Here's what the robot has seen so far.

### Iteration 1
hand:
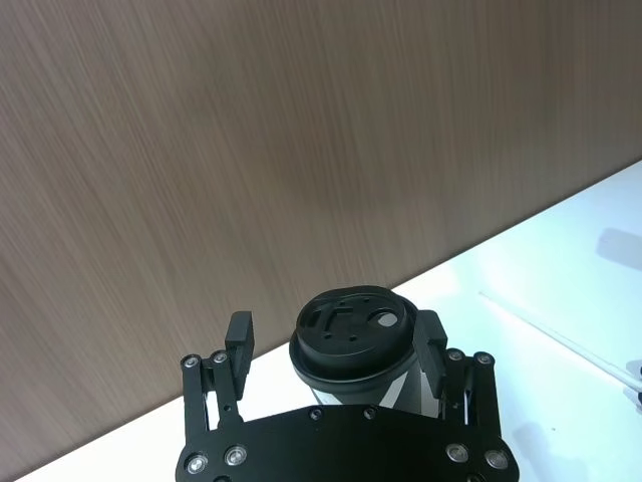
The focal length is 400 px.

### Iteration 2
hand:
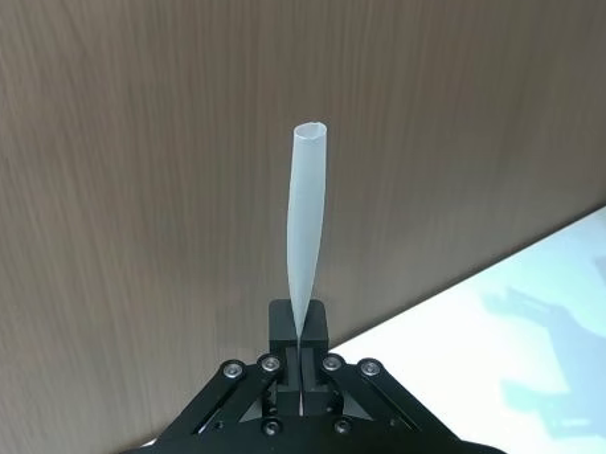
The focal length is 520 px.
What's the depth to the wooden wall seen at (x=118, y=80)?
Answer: The estimated depth of the wooden wall seen at (x=118, y=80) from the camera is 26.2 centimeters.
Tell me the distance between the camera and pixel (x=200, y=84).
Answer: Seen from the camera, pixel (x=200, y=84) lies at a depth of 29.1 centimeters.
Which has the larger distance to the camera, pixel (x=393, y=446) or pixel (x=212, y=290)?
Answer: Measured from the camera, the farther of pixel (x=393, y=446) and pixel (x=212, y=290) is pixel (x=212, y=290).
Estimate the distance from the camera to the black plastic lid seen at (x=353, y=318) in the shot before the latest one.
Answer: The depth at the black plastic lid seen at (x=353, y=318) in the shot before the latest one is 25.6 centimeters.
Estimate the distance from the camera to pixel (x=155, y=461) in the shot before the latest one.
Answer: In camera coordinates, pixel (x=155, y=461) in the shot before the latest one has a depth of 33.6 centimeters.
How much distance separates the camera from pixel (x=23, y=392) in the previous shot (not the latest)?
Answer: The depth of pixel (x=23, y=392) in the previous shot (not the latest) is 33.5 centimeters.
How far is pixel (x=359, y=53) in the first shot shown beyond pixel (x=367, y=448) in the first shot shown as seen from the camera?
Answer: The additional distance from the camera to pixel (x=359, y=53) in the first shot shown, beyond pixel (x=367, y=448) in the first shot shown, is 25.6 centimeters.
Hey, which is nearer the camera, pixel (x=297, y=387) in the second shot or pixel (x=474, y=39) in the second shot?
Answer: The nearer to the camera, of pixel (x=297, y=387) in the second shot and pixel (x=474, y=39) in the second shot, is pixel (x=297, y=387) in the second shot.
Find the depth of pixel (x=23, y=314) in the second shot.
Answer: Seen from the camera, pixel (x=23, y=314) in the second shot lies at a depth of 29.3 centimeters.
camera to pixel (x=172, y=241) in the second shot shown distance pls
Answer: Along the camera's viewing axis, pixel (x=172, y=241) in the second shot shown is 33.3 centimeters out.
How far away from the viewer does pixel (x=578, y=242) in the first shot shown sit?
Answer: From the look of it, pixel (x=578, y=242) in the first shot shown is 45.9 centimeters from the camera.
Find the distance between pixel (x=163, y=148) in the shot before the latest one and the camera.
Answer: Relative to the camera, pixel (x=163, y=148) in the shot before the latest one sits at a depth of 32.6 centimeters.
